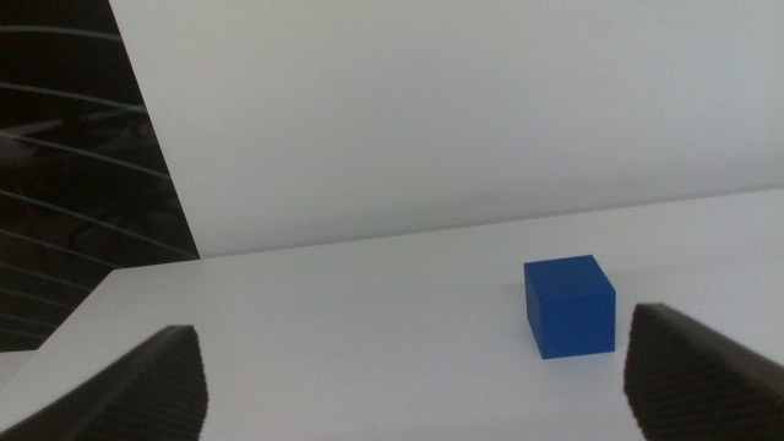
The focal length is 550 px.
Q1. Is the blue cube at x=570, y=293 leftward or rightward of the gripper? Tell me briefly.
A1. Compared with the jaws, the blue cube at x=570, y=293 is off to the right.

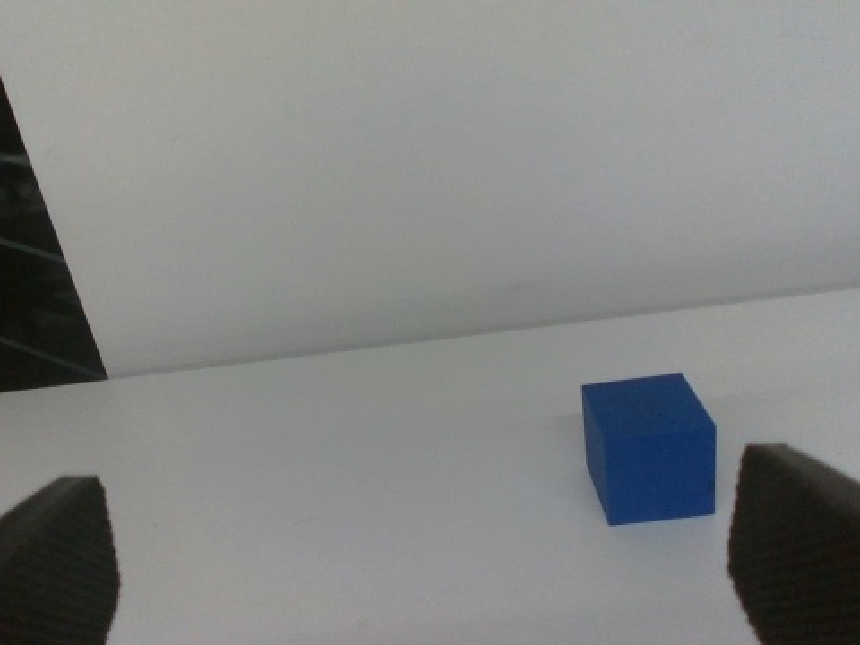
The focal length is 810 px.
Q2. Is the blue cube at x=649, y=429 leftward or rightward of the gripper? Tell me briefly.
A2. Compared with the jaws, the blue cube at x=649, y=429 is off to the right.

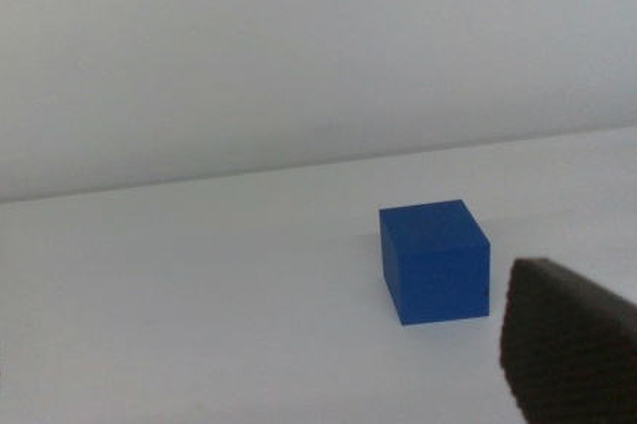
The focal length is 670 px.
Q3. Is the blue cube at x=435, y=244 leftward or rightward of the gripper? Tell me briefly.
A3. Compared with the jaws, the blue cube at x=435, y=244 is off to the right.

